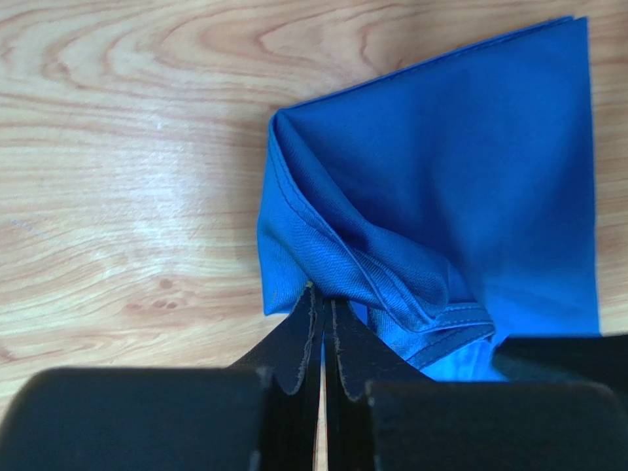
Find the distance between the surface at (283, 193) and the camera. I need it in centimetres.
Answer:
In this image, the depth of the surface at (283, 193) is roughly 14.7cm.
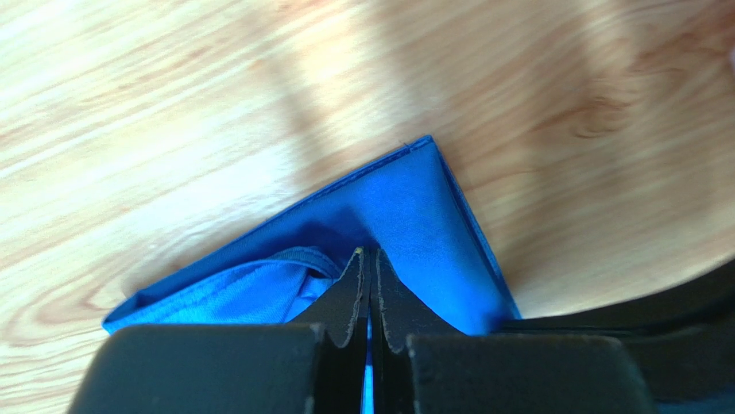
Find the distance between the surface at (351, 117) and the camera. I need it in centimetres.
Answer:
In this image, the depth of the surface at (351, 117) is roughly 13.8cm.
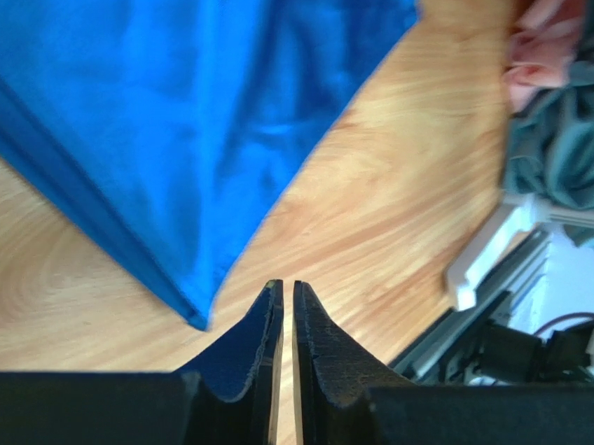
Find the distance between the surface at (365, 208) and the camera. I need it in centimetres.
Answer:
In this image, the depth of the surface at (365, 208) is roughly 29.8cm.
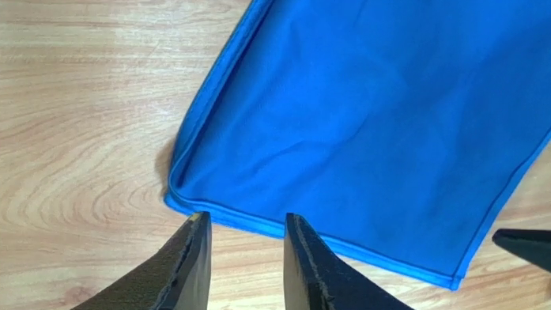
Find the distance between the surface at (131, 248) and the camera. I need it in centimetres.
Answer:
In this image, the depth of the surface at (131, 248) is roughly 24.3cm.
